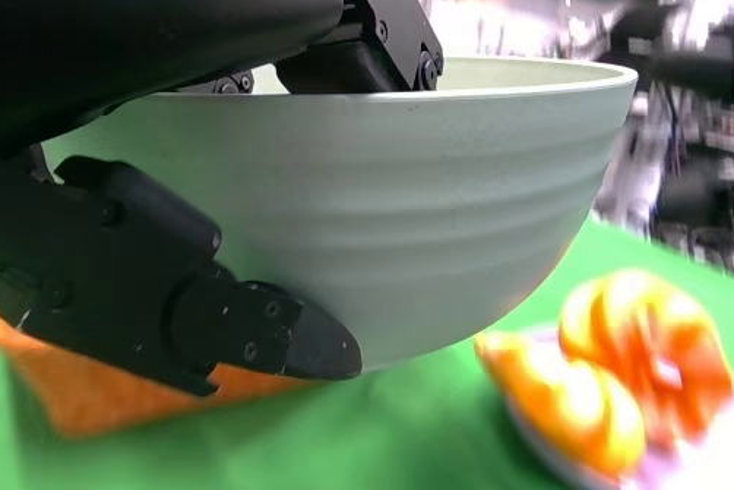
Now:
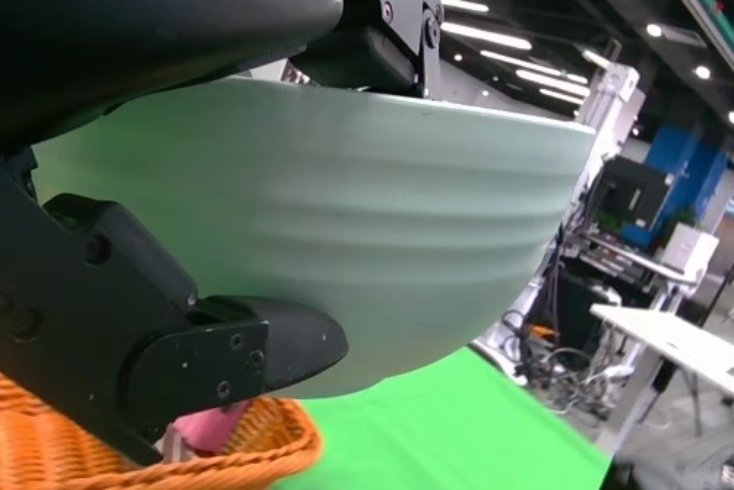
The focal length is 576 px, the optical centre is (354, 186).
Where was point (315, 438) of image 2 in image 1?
hidden
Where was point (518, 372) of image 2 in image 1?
hidden
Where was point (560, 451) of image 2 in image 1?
[692, 281]
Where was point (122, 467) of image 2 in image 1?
hidden
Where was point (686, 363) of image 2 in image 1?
out of view
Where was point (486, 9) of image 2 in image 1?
out of view
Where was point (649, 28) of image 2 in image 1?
out of view
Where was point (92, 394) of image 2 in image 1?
on the gripper
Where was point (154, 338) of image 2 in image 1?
on the gripper
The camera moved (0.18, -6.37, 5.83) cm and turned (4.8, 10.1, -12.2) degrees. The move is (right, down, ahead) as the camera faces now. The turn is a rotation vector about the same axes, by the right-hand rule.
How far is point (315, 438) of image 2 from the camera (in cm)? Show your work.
In image 1: hidden, so can't triangulate
Depth ≈ 35.0 cm
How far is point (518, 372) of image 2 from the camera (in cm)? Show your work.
In image 1: hidden, so can't triangulate
Depth ≈ 259.0 cm
